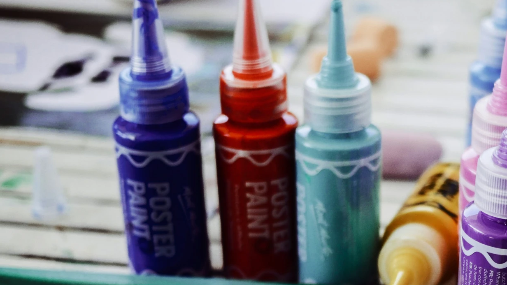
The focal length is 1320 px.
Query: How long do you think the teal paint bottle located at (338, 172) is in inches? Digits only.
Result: 5.0
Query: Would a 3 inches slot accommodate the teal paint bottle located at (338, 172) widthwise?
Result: yes
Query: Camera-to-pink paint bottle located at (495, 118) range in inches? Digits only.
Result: 22.4
